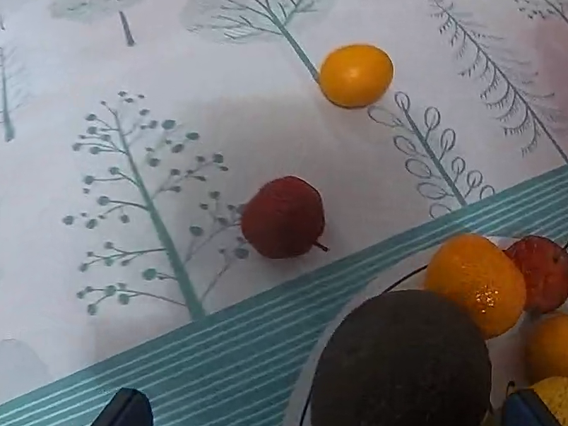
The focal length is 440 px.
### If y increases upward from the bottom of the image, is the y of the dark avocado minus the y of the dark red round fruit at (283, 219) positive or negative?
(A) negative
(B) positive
(A)

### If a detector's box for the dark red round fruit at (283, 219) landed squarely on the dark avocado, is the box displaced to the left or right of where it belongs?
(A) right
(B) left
(A)

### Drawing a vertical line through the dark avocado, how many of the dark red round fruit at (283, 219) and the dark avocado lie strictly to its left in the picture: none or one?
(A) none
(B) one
(B)

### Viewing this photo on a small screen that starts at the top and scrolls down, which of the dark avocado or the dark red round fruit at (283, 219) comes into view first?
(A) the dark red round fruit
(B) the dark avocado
(A)

